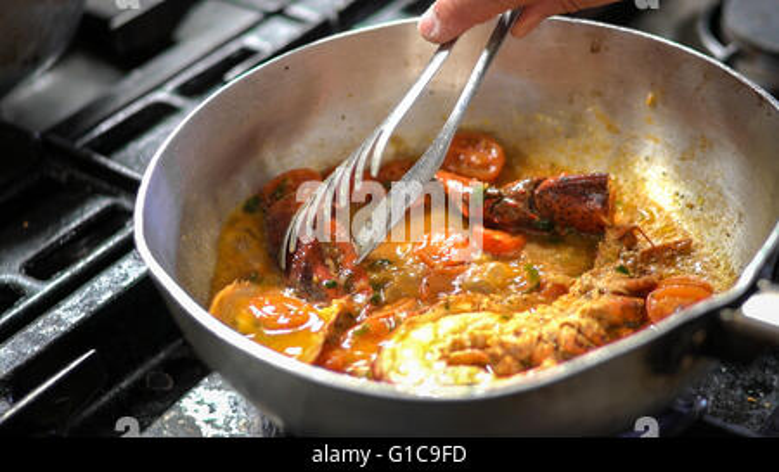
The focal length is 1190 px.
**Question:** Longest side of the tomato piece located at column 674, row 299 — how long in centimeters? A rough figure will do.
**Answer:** roughly 3 centimetres

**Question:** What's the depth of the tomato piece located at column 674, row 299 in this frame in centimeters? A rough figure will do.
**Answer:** roughly 52 centimetres

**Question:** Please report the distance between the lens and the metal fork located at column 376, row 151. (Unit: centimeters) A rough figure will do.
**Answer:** roughly 51 centimetres

